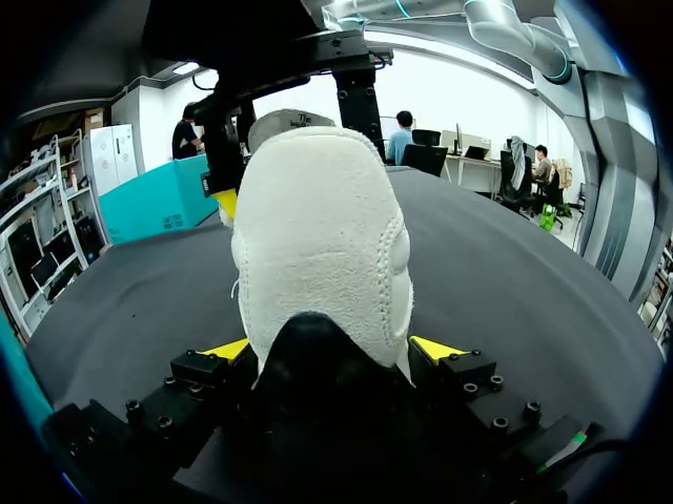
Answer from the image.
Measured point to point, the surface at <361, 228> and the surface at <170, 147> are 400.2 centimeters apart.
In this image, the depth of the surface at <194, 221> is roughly 37.0 centimeters.
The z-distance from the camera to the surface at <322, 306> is 7.1 centimeters.
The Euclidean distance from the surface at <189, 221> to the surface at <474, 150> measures 337.2 centimeters.
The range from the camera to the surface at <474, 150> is 241.3 centimeters.
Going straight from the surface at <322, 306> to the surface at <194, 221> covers 41.4 centimeters.
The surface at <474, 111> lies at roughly 251.4 centimeters from the camera.
